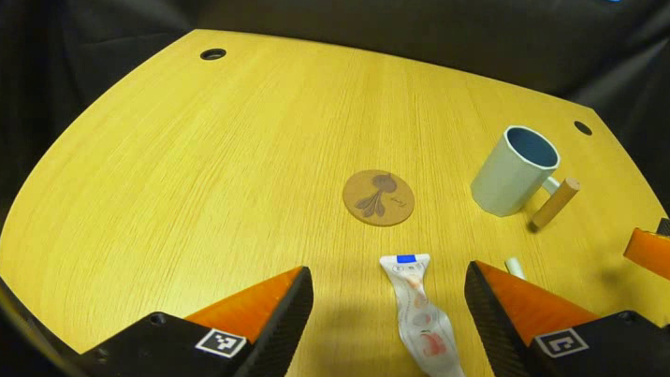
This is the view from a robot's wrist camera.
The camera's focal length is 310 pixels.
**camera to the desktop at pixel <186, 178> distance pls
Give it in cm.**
34.1 centimeters.

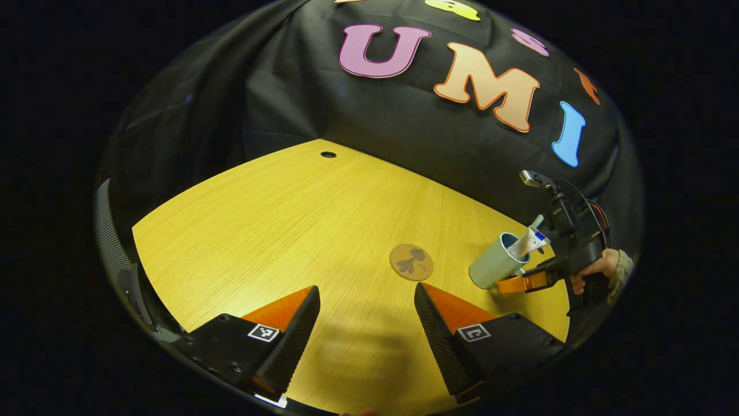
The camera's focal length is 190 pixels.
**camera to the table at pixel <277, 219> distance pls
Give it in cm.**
29.5 centimeters.

